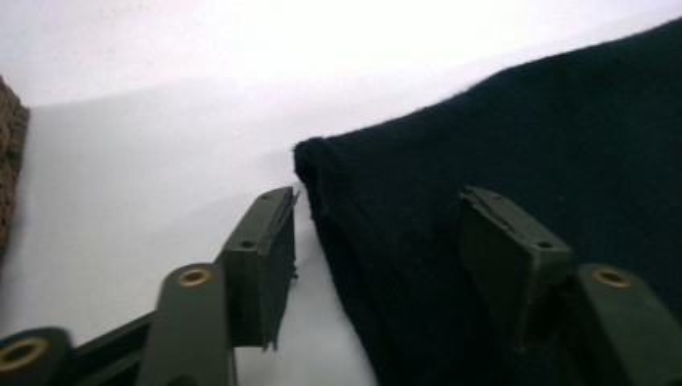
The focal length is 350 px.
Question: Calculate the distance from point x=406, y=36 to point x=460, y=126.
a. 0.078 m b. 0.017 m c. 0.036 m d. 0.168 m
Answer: a. 0.078 m

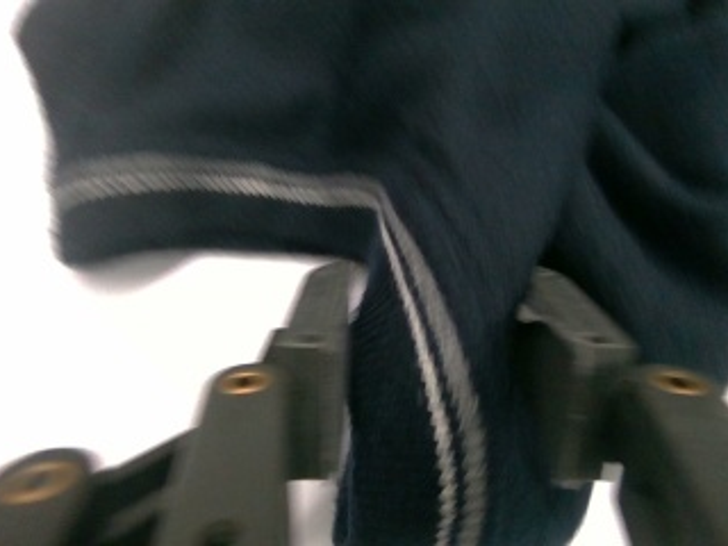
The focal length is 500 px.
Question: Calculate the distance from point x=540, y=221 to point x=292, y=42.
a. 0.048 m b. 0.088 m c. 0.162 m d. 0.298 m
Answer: b. 0.088 m

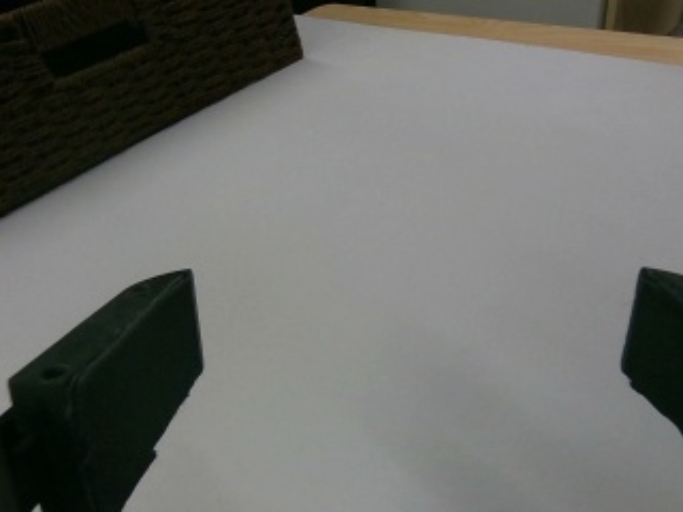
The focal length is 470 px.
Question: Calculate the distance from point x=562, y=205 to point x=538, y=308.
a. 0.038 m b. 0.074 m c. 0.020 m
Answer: b. 0.074 m

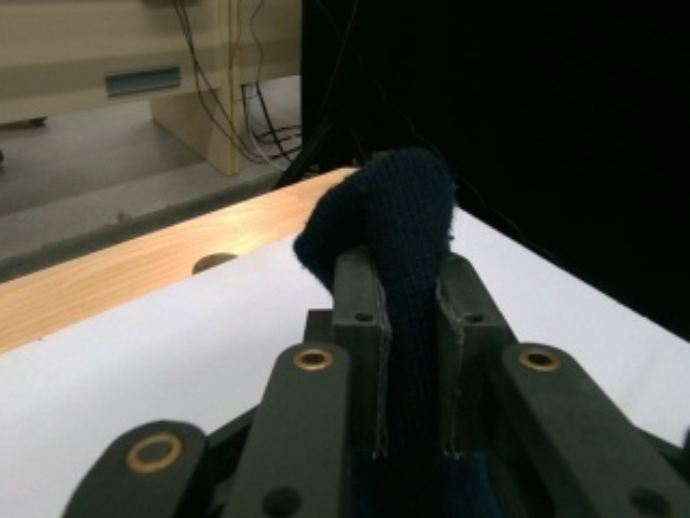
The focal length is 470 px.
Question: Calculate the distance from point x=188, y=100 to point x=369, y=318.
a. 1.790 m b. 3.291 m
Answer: a. 1.790 m

